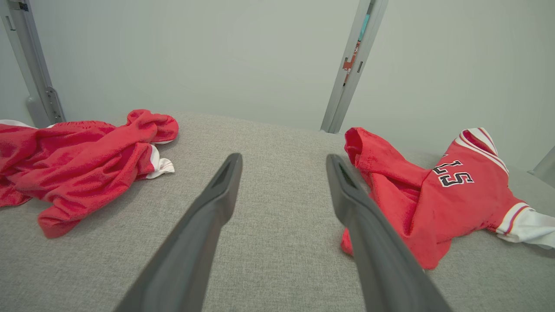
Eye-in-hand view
Query: Find the distance between the spot at [465, 22] and the camera.
A. 610 mm B. 131 mm C. 365 mm D. 218 mm
Result: A
Query: Camera-to-spot at [401, 256] range?
A. 144 mm B. 93 mm C. 60 mm D. 224 mm
Result: C
Query: Distance from the spot at [73, 63] to the spot at [91, 128]?
A. 1320 mm B. 2645 mm C. 5301 mm D. 659 mm
Result: D
Query: What distance separates the spot at [306, 196] from the camera?
A. 486 mm B. 277 mm C. 853 mm
Result: B
Query: Determine whether the spot at [91, 128] is positioned farther from the camera than the spot at [73, 63].
A. Yes B. No
Result: B
